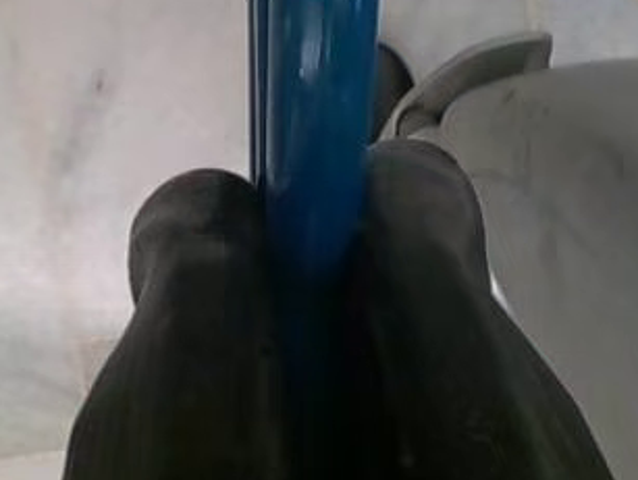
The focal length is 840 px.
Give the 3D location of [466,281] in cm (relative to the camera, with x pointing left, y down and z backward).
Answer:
(-1.2, 0.3, -7.1)

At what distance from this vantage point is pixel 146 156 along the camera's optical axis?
0.605 m

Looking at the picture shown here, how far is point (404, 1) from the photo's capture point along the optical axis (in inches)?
22.78

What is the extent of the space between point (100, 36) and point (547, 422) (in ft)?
1.853

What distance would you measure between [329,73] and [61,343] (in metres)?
0.613

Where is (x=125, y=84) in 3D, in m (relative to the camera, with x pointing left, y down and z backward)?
(0.138, -0.112, -0.589)

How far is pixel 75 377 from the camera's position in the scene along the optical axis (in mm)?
650

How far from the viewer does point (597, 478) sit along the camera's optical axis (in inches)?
2.52

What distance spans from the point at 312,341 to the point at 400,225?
13mm

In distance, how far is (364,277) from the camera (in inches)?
2.87

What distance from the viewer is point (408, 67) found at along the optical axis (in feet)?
1.945

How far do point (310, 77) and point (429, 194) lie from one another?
0.053 feet

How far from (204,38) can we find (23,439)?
35.0 centimetres

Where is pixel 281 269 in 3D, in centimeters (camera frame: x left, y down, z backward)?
(0.3, 0.3, -7.7)

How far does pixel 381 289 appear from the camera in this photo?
0.070 metres

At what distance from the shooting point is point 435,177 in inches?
3.17

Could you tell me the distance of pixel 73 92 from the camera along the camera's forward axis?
23.20 inches
